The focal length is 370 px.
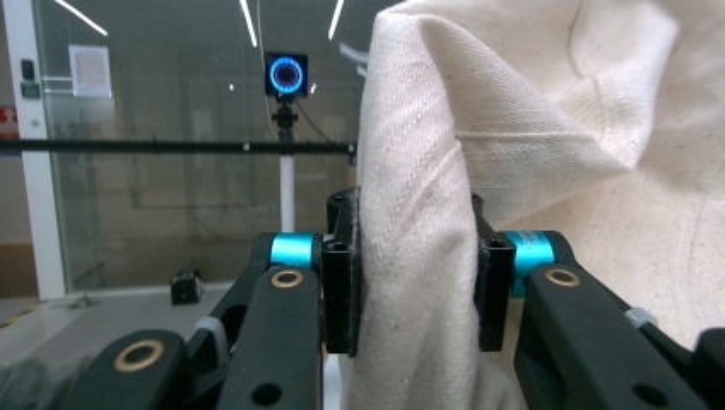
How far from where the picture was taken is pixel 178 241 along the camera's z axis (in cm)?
280.7

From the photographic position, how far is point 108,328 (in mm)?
2230

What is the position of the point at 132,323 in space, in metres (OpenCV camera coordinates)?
(-1.431, 0.744, 2.296)

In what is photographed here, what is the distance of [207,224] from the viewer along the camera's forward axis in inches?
111.62

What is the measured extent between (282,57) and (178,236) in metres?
2.142

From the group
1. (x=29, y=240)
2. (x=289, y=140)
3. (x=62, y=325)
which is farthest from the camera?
(x=29, y=240)

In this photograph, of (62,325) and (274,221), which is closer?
(62,325)

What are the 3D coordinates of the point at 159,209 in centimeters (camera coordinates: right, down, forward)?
(-150.3, 3.7, 274.4)

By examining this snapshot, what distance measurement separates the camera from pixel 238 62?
8.404 feet

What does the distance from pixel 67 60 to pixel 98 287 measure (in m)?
1.591

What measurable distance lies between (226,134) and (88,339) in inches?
58.75

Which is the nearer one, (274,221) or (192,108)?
(192,108)

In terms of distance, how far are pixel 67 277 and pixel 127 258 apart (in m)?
0.419

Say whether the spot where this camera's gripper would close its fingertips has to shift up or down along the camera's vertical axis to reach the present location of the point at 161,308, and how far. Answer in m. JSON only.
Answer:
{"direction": "down", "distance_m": 0.704}

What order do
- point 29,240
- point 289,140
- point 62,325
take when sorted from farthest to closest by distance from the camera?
point 29,240 > point 62,325 > point 289,140

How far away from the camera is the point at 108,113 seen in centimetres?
250.8

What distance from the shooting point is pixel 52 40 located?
93.82 inches

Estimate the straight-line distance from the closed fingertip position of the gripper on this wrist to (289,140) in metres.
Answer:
1.212

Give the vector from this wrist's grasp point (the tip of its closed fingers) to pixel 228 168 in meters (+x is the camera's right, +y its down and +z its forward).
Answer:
(-1.023, -0.279, 2.693)

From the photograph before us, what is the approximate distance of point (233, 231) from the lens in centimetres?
288.3

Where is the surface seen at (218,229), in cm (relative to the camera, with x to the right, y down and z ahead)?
(-111.3, 19.6, 285.8)

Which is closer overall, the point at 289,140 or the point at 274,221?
the point at 289,140

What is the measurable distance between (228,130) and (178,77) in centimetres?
47.4

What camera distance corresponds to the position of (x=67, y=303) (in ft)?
8.446

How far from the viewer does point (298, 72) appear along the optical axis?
3.756ft

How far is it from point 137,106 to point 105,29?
51.3 centimetres
